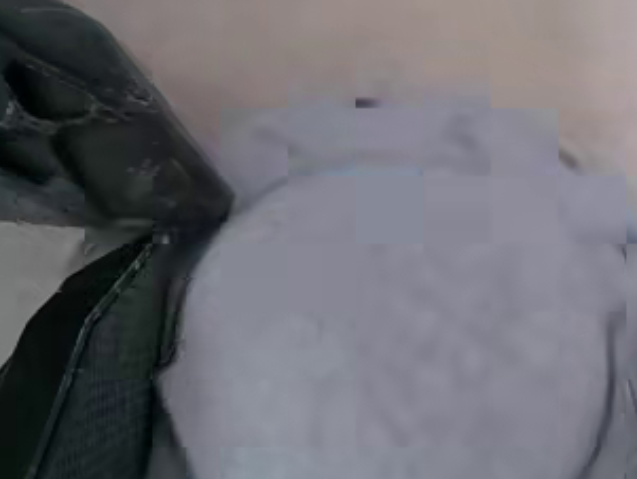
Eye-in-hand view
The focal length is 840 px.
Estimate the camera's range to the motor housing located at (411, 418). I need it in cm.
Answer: about 8.6 centimetres
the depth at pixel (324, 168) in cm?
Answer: about 10.2 centimetres
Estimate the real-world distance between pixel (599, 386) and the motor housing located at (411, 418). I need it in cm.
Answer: about 2.0 centimetres
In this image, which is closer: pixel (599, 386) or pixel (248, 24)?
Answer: pixel (599, 386)
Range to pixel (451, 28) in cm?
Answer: about 15.0 centimetres
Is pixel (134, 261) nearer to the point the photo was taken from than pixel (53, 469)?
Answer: no
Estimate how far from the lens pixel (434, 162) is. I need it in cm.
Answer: about 10.2 centimetres
